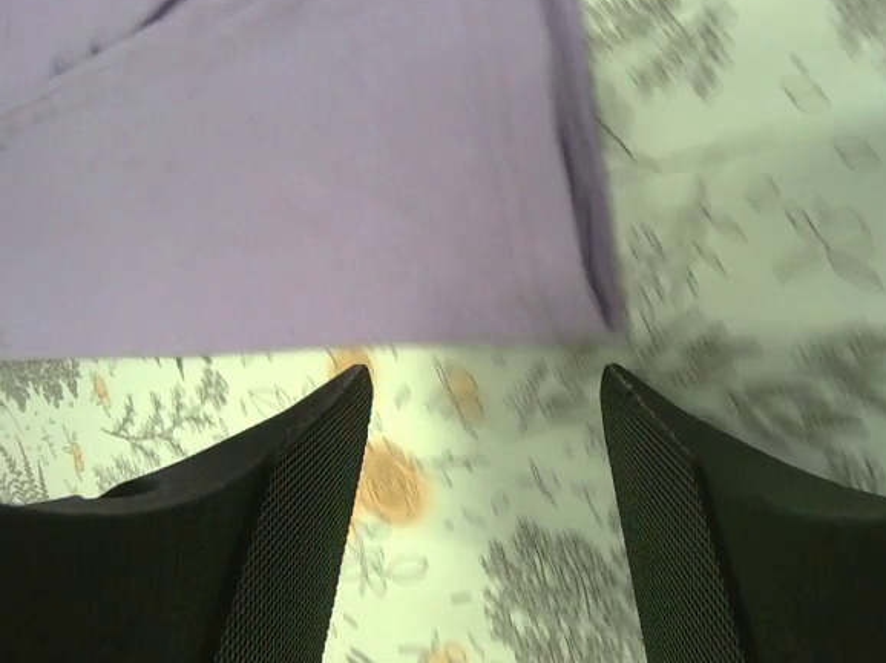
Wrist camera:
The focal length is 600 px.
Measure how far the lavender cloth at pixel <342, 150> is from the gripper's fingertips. approximately 88 millimeters
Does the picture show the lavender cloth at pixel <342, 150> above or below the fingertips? above
